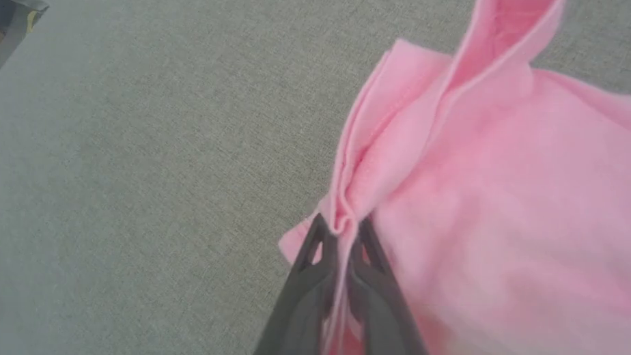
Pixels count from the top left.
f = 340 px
A straight line from the surface at (210, 222) to the pink cloth at (547, 184) would be 6.5 in long.
The pink cloth at (547, 184) is at a depth of 5.3 in.
By my estimate, the surface at (210, 222) is 7.5 in from the camera.
In this image, the depth of the surface at (68, 3) is roughly 14.3 in.
The range from the camera to the surface at (130, 87) is 10.2 in.
In camera coordinates, the surface at (352, 80) has a depth of 7.5 in.
